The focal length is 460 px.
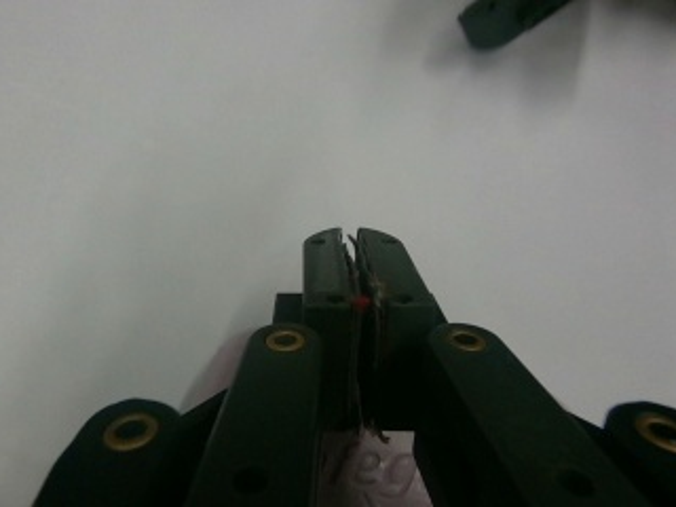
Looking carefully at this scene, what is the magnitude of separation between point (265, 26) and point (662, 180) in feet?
0.554

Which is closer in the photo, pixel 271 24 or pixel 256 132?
pixel 256 132

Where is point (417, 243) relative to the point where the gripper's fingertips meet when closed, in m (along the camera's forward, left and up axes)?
(0.042, -0.024, 0.011)

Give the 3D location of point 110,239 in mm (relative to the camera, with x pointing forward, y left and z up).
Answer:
(144, 74, 4)

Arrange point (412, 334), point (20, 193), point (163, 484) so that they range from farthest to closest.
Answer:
point (20, 193), point (412, 334), point (163, 484)

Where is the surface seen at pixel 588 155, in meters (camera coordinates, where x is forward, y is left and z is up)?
(0.181, -0.095, 0.038)

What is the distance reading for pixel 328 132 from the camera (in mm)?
172

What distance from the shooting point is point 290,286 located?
0.144 meters

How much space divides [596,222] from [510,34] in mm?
78

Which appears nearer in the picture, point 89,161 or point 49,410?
point 49,410

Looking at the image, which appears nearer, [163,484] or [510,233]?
[163,484]

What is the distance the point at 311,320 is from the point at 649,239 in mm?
142

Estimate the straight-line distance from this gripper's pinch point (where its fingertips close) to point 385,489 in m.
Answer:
0.046

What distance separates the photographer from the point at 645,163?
18.2 centimetres

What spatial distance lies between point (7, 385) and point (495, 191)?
167mm

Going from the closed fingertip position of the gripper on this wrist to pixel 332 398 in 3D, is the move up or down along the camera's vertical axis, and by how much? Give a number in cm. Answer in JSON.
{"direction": "down", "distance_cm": 1.9}

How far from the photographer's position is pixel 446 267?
15.3 cm

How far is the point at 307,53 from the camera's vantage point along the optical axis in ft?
0.621

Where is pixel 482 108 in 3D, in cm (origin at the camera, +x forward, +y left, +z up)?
(18.6, -5.7, 5.8)

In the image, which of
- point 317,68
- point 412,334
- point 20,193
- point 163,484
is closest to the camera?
point 163,484

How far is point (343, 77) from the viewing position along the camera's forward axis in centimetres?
18.6

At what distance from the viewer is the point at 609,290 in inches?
6.16

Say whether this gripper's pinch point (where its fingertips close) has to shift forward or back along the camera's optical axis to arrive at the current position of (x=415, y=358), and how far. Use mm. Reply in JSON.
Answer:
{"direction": "back", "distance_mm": 31}

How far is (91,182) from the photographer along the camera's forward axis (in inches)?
6.00

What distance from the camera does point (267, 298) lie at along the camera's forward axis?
0.141m

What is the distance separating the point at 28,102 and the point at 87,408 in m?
0.119

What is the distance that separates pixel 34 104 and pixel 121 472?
0.165 metres
